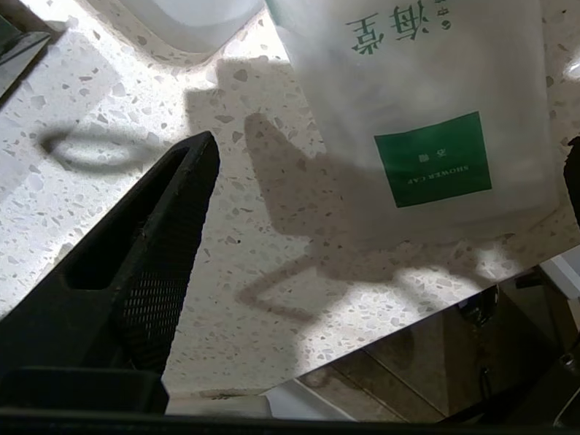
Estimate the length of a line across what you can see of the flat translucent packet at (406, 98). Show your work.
Real span ≈ 6.4 cm
Edges: (318, 126), (543, 57)
Apparent span = sqrt((543 - 318)^2 + (126 - 57)^2) = 235 px
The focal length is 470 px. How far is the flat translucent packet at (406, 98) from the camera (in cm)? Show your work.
Distance = focal length * real span / apparent span = 470 * 6.4 / 235 = 12.8 cm
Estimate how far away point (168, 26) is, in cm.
14.1
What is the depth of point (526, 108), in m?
0.128
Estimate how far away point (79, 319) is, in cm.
7.5
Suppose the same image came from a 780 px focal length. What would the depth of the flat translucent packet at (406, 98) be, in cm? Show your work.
Distance = focal length * real span / apparent span = 780 * 6.4 / 235 = 21.2 cm
